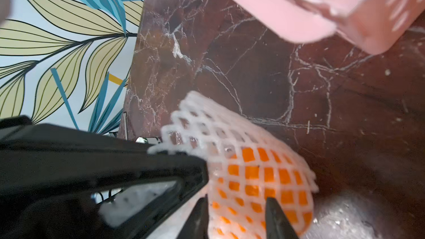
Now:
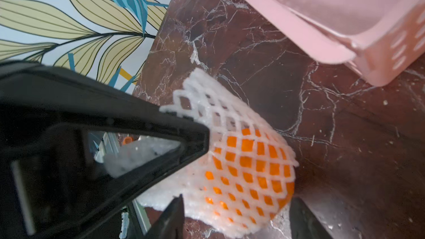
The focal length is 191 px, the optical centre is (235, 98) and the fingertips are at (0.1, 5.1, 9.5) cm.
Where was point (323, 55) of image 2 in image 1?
[294, 33]
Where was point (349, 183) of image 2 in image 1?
[353, 171]
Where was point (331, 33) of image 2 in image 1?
[305, 0]
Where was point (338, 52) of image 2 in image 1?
[313, 25]
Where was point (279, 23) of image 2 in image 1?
[244, 1]
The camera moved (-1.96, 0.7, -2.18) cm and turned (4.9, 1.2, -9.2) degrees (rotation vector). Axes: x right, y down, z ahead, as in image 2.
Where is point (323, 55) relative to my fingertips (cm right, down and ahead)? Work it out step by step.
Same point in image 1: (294, 33)
Lens distortion: small
Corrected for the turn = (294, 33) rotated by (-4.9, -1.2, 9.2) degrees = (296, 61)
Shift in x = 296 − 323 = -27 px
Pixels from centre = 296 − 235 = 61 px
Depth = (focal length × move right − pixels from centre × move ahead) / shift = (191 × (-1.96) − 61 × (-2.18)) / (-27) = (-374.36 − (-132.98)) / (-27) = -241.38 / (-27) = 8.9 cm
Right of the camera = (x − centre x) × depth / focal length = (323 − 235) × 8.9 / 191 = 4.1 cm
Down from the camera = (y − centre y) × depth / focal length = (55 − 98) × 8.9 / 191 = -2.0 cm
Offset = (right, down, depth) − fingertips = (4.1, -2.0, 8.9) − (0.1, 5.1, 9.5) = (4.0, -7.1, -0.6) cm
If I closed now, would that point be between the fingertips? no
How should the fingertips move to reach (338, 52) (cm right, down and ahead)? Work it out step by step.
Same point in image 1: (313, 25)
Lens distortion: small
Corrected for the turn = (313, 25) rotated by (-4.9, -1.2, 9.2) degrees = (315, 56)
Shift in x = 315 − 338 = -23 px
Pixels from centre = 315 − 235 = 80 px
Depth = (focal length × move right − pixels from centre × move ahead) / shift = (191 × (-1.96) − 80 × (-2.18)) / (-23) = (-374.36 − (-174.4)) / (-23) = -199.96 / (-23) = 8.7 cm
Right of the camera = (x − centre x) × depth / focal length = (338 − 235) × 8.7 / 191 = 4.7 cm
Down from the camera = (y − centre y) × depth / focal length = (52 − 98) × 8.7 / 191 = -2.1 cm
Offset = (right, down, depth) − fingertips = (4.7, -2.1, 8.7) − (0.1, 5.1, 9.5) = (4.6, -7.2, -0.8) cm
If I closed now, would that point be between the fingertips? no
